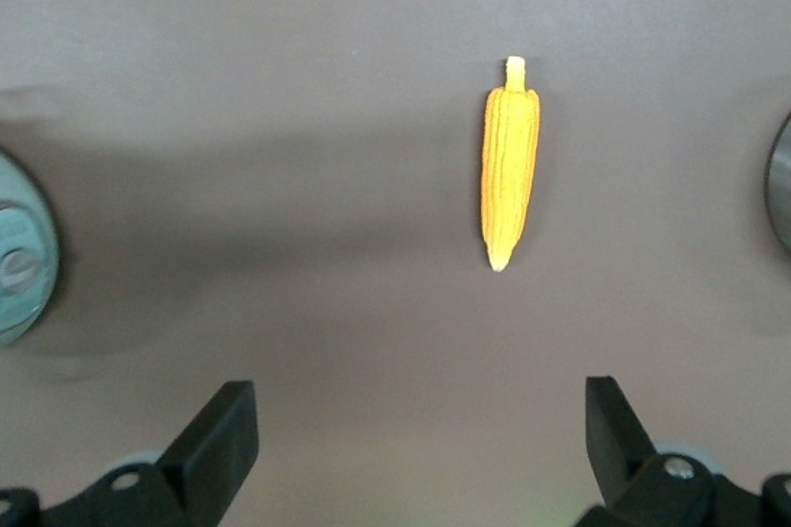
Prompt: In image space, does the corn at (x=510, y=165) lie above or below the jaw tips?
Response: In the frame, the corn at (x=510, y=165) is above the jaw tips.

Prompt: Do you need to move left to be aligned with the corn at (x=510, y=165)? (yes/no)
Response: No.

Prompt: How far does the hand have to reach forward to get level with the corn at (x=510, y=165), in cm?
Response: Around 37.1cm forward.

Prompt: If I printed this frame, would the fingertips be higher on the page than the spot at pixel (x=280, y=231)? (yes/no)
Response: No.

